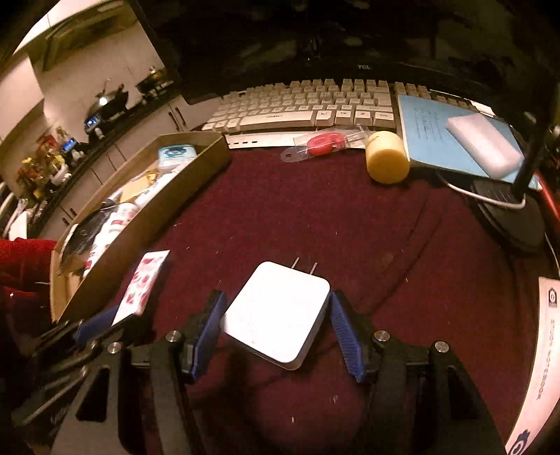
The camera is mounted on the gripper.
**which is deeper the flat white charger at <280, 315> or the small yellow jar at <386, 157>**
small yellow jar

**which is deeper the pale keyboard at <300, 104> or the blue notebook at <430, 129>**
pale keyboard

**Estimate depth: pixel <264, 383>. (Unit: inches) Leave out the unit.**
4.1

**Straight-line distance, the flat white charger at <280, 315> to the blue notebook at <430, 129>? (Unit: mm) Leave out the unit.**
224

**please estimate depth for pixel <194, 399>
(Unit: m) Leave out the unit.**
0.102

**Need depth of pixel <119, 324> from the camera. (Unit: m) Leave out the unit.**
0.109

